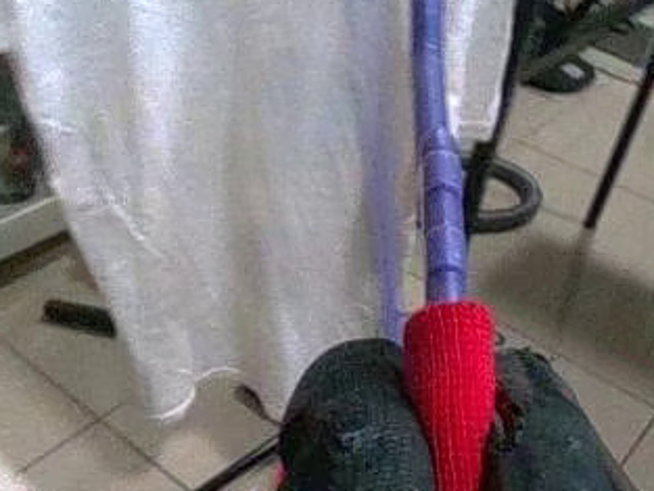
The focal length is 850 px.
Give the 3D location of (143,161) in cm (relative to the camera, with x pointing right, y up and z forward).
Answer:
(-13.9, 6.2, 66.4)

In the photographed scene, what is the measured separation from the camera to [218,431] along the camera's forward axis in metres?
1.06

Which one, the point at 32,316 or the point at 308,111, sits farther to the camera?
the point at 32,316

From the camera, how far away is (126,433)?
41.52 inches

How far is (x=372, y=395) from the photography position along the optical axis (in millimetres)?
73

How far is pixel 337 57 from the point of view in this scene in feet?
2.09

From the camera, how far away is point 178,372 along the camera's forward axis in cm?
78.6

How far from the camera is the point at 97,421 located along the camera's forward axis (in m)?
1.07

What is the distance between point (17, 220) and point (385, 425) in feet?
4.17

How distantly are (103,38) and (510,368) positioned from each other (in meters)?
0.58

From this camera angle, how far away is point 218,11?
0.62m

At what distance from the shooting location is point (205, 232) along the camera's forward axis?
719 millimetres

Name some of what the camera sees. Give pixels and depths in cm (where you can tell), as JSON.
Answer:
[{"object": "purple hanger", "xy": [423, 69]}, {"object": "red cloth", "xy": [450, 375], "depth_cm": 7.1}]

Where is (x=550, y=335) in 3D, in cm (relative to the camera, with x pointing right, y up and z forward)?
(33.8, -13.8, 125.9)

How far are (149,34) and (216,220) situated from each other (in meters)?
0.17

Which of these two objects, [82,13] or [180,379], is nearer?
[82,13]

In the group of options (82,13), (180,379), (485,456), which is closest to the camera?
(485,456)

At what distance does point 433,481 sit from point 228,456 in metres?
1.00
